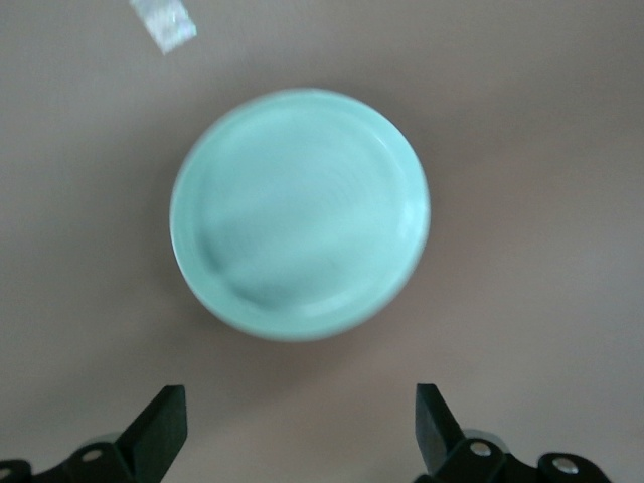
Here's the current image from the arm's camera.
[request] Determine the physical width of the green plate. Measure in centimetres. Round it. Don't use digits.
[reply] nineteen centimetres
